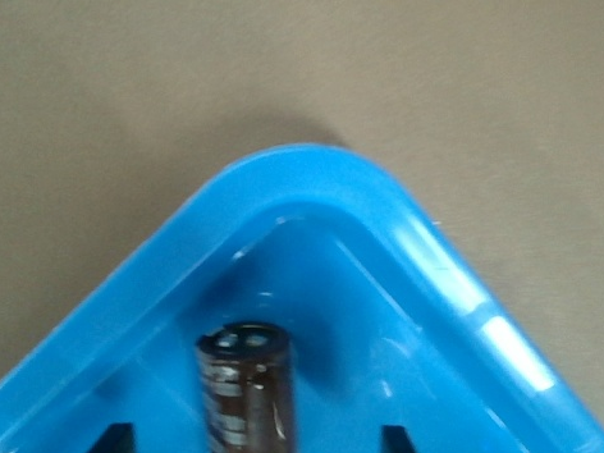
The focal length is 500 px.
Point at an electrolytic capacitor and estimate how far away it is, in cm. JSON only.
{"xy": [247, 422], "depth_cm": 15.4}
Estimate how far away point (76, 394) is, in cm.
15.4
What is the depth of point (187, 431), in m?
0.183
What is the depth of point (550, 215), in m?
0.161
